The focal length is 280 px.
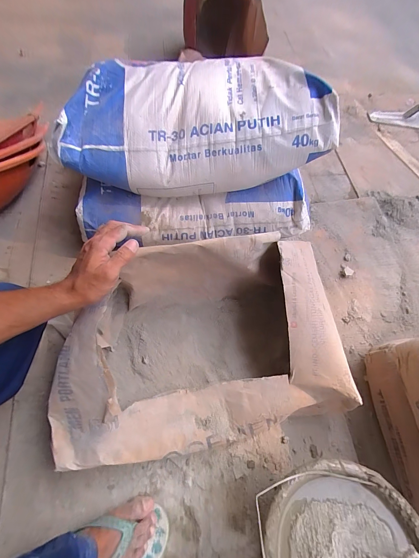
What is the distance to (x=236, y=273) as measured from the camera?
24.04 inches

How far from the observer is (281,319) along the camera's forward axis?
26.75 inches

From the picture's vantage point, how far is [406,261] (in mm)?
798

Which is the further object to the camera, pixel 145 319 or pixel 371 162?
pixel 371 162

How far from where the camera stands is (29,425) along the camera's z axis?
56.7 cm

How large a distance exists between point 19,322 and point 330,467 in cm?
51.1

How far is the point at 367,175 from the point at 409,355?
69.7 cm

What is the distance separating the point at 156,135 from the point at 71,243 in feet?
1.216

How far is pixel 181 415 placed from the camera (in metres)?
0.535

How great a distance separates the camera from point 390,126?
3.381 ft

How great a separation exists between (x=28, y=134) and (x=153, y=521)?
1010 mm

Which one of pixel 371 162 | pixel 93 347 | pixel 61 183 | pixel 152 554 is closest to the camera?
pixel 93 347

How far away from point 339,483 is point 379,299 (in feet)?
1.582

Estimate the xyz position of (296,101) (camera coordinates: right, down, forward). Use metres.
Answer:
(0.171, -0.346, 0.540)

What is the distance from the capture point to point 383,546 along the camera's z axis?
0.401 m

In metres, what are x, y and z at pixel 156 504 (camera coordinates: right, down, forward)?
(-0.099, 0.424, 0.521)

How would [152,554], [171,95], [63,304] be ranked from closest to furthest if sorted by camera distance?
1. [63,304]
2. [152,554]
3. [171,95]

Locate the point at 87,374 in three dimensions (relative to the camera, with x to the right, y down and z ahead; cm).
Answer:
(-19.5, 15.2, 44.1)

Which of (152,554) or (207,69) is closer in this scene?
(152,554)

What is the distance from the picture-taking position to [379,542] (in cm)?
40.4

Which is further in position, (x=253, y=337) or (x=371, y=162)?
(x=371, y=162)

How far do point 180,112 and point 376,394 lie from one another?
73.2 cm

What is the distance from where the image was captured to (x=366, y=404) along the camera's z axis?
2.070 feet
